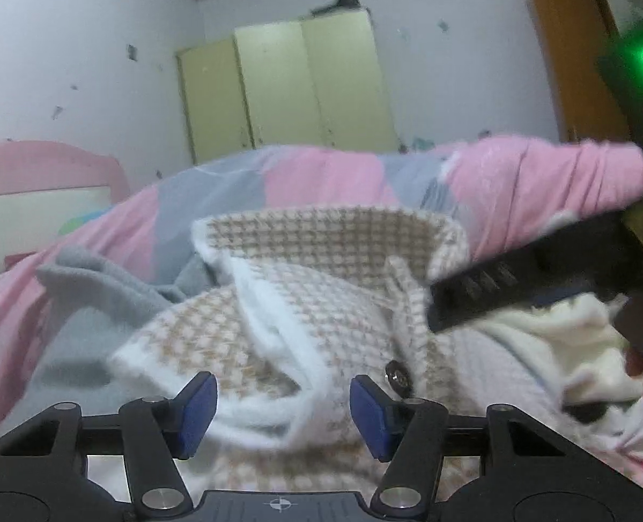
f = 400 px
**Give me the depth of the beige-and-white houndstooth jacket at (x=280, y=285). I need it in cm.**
Around 28 centimetres.

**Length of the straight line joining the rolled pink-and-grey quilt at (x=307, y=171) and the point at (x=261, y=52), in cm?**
Around 170 centimetres.

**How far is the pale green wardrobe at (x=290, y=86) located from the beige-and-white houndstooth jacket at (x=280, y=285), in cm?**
Around 185 centimetres.

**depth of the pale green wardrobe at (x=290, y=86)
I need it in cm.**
Around 189 centimetres.

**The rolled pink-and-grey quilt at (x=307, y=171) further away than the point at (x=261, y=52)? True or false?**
False.

